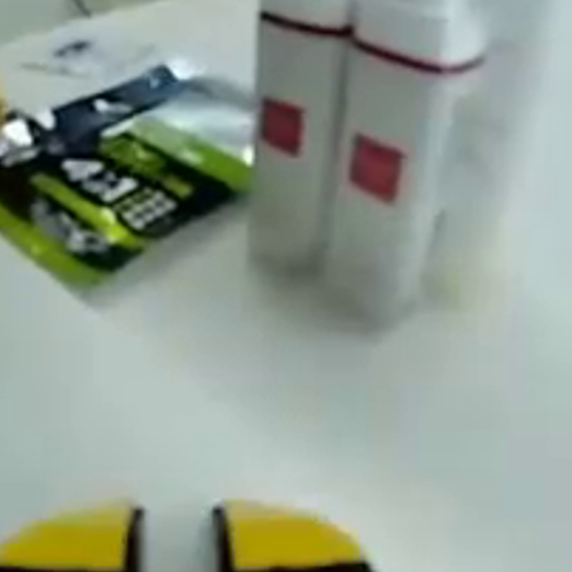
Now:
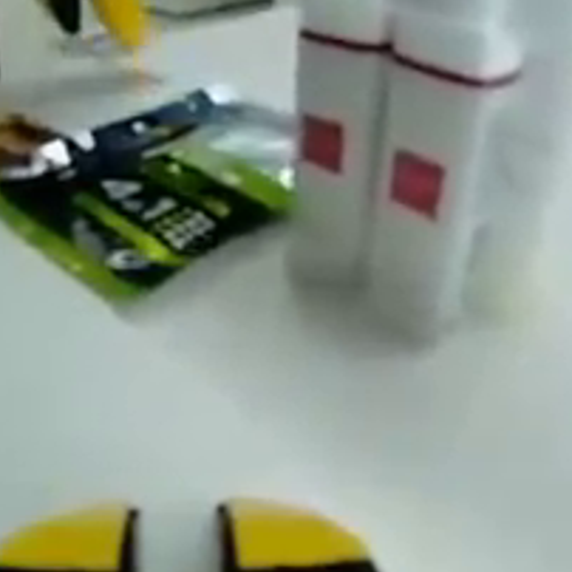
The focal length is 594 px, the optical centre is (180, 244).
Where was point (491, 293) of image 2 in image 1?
[453, 275]
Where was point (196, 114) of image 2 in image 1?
[158, 91]
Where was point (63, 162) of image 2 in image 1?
[25, 142]
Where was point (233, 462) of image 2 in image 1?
[205, 452]
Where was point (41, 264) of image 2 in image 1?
[3, 249]
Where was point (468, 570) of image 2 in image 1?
[429, 555]
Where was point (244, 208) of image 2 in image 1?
[205, 187]
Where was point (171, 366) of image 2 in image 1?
[132, 352]
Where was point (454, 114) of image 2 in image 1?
[415, 100]
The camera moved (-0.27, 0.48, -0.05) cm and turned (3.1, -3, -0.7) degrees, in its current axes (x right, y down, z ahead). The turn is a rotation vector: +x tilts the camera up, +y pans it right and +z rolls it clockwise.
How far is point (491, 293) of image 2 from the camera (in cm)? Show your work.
Match in image 1: (453, 275)
Lens distortion: too large to triangulate
Depth by eye ≈ 16.6 cm
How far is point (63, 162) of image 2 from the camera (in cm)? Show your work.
Match in image 1: (25, 142)
Lens distortion: too large to triangulate
Depth by eye ≈ 26.8 cm
